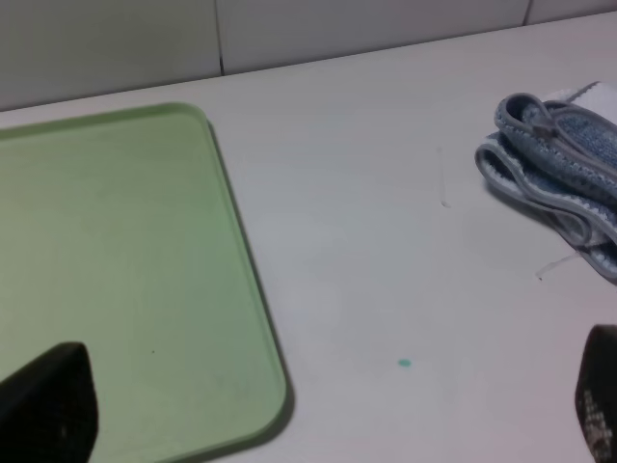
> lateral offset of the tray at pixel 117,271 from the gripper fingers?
Close to 162 millimetres to the left.
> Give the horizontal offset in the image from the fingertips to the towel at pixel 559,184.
Should be 209 millimetres to the right.
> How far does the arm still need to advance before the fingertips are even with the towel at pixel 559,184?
Approximately 377 millimetres.
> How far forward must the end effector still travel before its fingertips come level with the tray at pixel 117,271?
The tray at pixel 117,271 is 328 millimetres ahead.
